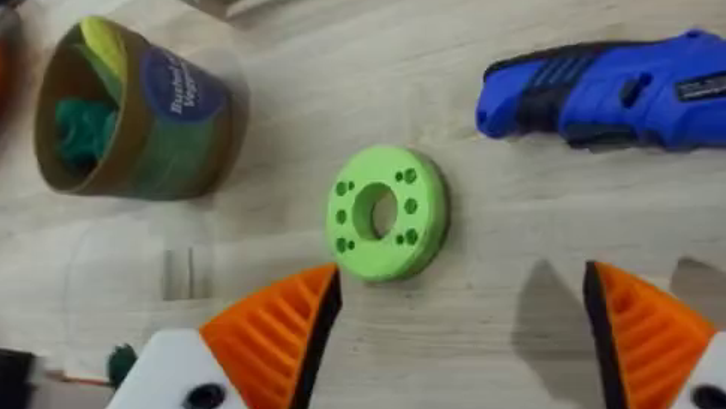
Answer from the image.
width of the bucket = 6 inches
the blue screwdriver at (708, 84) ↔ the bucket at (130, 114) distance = 14 inches
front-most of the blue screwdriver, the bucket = the blue screwdriver
